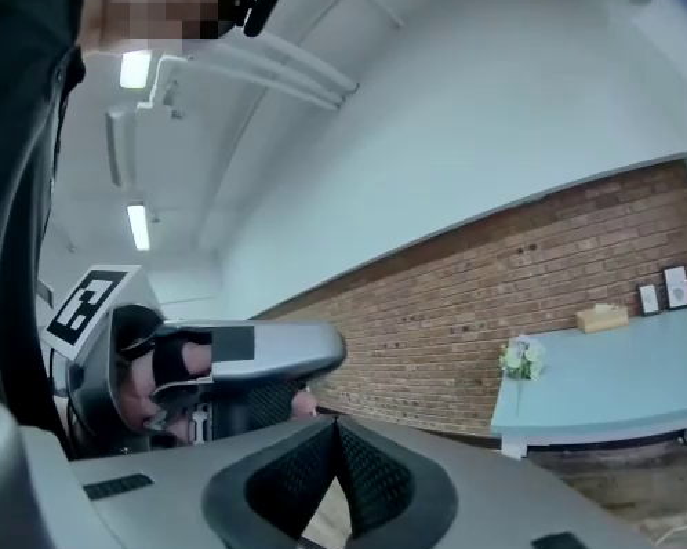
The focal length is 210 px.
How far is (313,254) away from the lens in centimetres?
184.4

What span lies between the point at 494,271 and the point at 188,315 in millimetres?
4679

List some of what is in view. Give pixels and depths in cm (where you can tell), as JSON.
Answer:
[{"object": "box", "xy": [603, 319]}, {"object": "brick wall", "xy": [480, 302], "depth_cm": 105.3}]

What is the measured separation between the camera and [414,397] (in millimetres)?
1314

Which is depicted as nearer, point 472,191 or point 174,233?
point 472,191

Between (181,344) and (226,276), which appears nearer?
(181,344)

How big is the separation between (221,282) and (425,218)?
414.3cm

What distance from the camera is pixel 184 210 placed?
2.587 meters

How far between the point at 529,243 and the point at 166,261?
5.040m

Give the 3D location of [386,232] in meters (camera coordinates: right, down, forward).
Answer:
(0.275, -0.272, 1.332)

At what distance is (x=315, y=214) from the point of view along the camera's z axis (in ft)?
5.945

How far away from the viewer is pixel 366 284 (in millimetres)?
1619

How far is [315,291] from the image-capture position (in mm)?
2055

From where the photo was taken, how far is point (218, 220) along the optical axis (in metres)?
3.094

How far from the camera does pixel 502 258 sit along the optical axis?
3.199 feet

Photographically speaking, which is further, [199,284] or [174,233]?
[199,284]

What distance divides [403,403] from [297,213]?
192.2cm

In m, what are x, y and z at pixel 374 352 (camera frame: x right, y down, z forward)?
(0.251, 0.617, 1.573)
